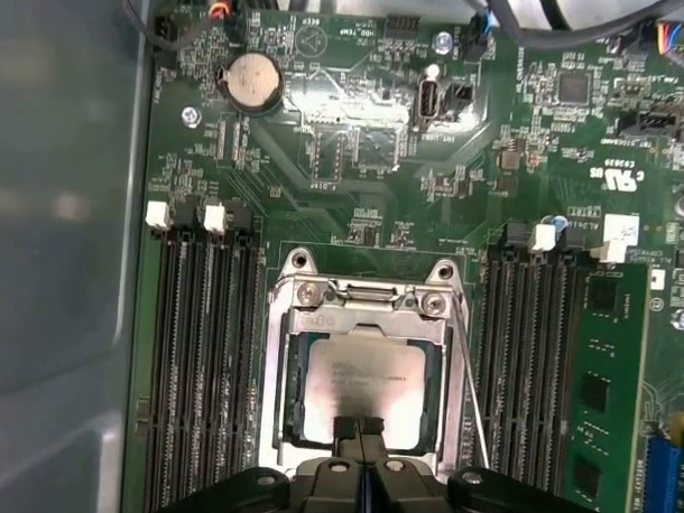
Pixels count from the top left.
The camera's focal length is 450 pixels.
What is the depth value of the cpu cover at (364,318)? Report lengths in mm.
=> 164 mm
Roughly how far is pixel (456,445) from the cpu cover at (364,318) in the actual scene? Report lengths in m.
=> 0.061 m
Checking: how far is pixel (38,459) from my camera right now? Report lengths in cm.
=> 12.4 cm
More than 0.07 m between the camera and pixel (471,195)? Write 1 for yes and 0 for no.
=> 1
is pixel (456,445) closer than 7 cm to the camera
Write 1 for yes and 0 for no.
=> 0
